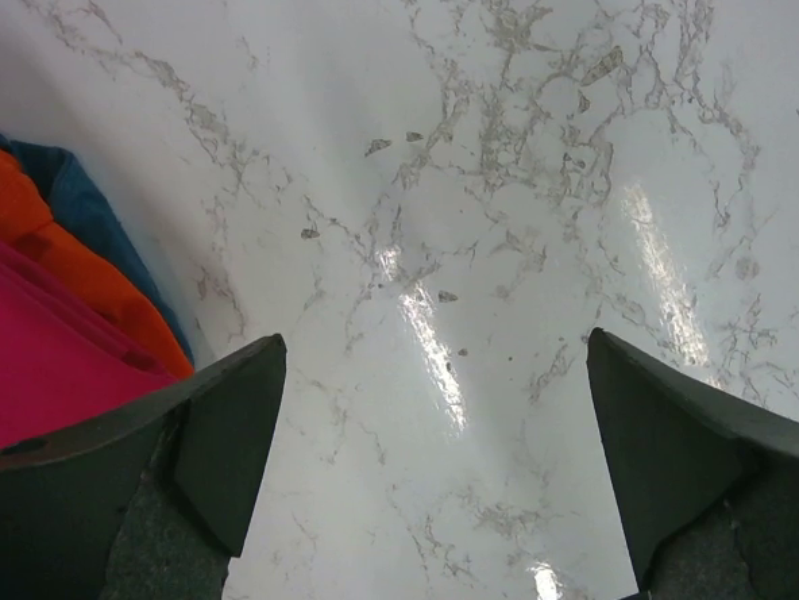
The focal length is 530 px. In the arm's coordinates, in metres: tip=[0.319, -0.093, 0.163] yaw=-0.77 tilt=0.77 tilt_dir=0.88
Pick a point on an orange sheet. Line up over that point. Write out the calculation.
Orange sheet: at (31, 231)
Spot straight below the gripper: (456, 281)
Offset right in the image ≈ -0.204 m
Offset up in the image ≈ 0.029 m
Image right, in the arm's axes = (cos(yaw), sin(yaw)) = (cos(-0.77), sin(-0.77)) = (0.718, -0.696)
Image up, in the arm's axes = (-sin(yaw), cos(yaw)) = (0.696, 0.718)
Move = offset right × image right + offset up × image up = -0.204 × (0.718, -0.696) + 0.029 × (0.696, 0.718) = (-0.126, 0.163) m
Target = tip + move = (0.319, -0.093) + (-0.126, 0.163) = (0.193, 0.070) m
Distance to move = √((-0.126)² + 0.163²) = 0.206 m
Lined up to begin with (within 0.02 m)? 0.206 ≥ 0.02, so no
